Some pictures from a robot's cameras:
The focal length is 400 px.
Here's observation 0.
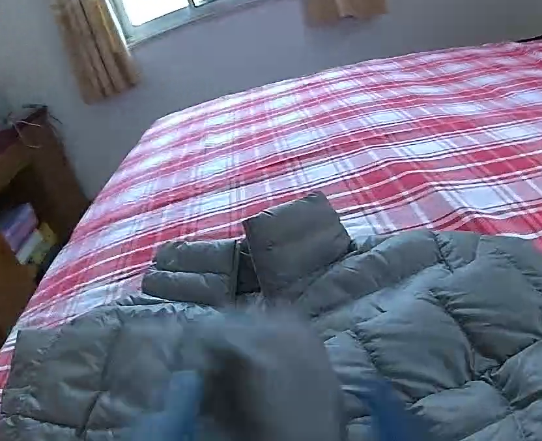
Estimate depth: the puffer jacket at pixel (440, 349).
about 232 millimeters
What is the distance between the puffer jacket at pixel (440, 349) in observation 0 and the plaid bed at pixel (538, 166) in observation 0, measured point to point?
about 342 millimeters
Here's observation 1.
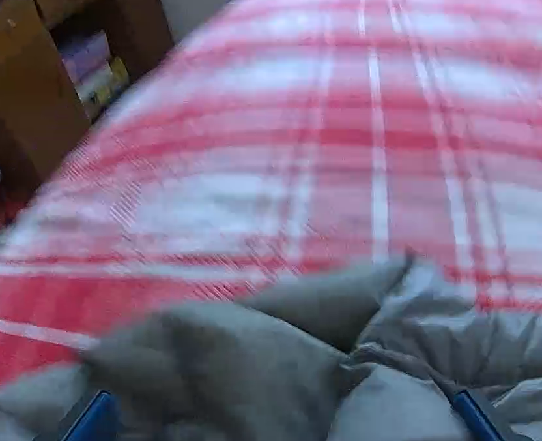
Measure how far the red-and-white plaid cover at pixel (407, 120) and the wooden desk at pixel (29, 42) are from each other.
about 1248 millimeters
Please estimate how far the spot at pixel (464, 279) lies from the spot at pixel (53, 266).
about 204 millimeters
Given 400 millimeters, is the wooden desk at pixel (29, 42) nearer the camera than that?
no
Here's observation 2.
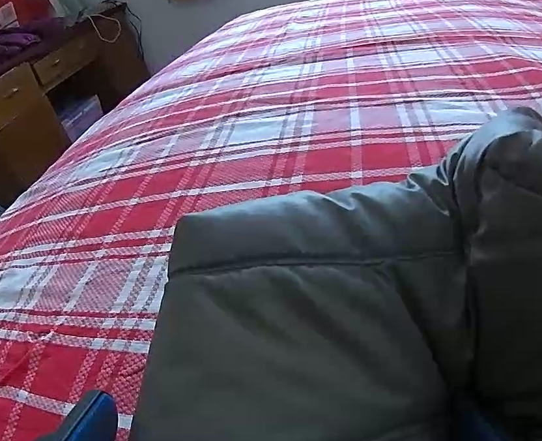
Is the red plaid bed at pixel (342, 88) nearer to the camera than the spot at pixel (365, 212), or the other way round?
the spot at pixel (365, 212)
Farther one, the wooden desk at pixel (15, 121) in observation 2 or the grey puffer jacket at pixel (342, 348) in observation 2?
the wooden desk
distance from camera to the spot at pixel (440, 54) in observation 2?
about 396 millimeters
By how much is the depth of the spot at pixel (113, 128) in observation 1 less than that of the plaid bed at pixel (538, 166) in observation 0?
123 millimeters
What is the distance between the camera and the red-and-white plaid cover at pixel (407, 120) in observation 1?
about 232 millimeters
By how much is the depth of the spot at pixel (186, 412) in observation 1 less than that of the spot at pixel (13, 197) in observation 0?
1627 millimeters
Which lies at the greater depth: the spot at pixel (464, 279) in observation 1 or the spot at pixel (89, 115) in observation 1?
the spot at pixel (89, 115) in observation 1
